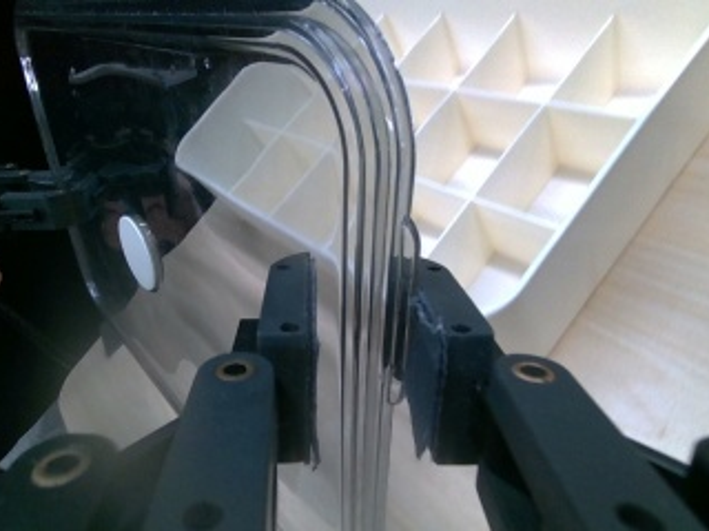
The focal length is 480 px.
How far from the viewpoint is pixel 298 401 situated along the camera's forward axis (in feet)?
0.25

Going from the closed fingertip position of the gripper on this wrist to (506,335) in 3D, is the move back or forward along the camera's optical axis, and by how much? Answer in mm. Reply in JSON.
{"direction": "forward", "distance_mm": 79}

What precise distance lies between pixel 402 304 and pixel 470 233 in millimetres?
163

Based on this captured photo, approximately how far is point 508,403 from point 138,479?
0.05 meters

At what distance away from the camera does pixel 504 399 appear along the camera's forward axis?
70 mm

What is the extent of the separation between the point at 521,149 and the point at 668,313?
0.324ft

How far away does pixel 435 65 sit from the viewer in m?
0.34

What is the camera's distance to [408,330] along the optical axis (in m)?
0.09

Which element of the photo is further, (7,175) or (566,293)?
(7,175)

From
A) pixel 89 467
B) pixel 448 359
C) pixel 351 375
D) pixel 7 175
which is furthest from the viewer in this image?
pixel 7 175

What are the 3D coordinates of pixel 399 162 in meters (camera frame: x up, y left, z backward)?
(0.018, -0.008, -0.086)

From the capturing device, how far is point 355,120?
0.08 meters

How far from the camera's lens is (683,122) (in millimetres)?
215

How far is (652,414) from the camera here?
201 mm

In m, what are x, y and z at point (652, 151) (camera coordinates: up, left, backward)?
(0.046, -0.120, -0.204)

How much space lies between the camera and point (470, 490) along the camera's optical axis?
0.21 m

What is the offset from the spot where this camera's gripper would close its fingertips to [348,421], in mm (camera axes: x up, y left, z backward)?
(-28, 0, 6)

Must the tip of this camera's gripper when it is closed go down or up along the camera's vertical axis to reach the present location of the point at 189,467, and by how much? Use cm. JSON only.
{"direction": "down", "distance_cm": 1.6}

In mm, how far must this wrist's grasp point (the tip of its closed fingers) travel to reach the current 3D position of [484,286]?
164

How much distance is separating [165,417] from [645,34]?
14.31 inches

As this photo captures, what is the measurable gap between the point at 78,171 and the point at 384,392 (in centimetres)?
26.2

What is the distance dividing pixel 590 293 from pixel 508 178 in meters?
0.07

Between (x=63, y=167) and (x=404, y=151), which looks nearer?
(x=404, y=151)

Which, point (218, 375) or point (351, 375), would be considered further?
point (351, 375)

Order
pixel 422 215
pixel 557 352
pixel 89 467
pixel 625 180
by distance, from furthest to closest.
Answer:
pixel 422 215, pixel 557 352, pixel 625 180, pixel 89 467

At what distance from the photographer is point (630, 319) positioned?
8.82 inches

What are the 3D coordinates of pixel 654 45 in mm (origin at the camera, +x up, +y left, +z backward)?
(113, -152, -258)
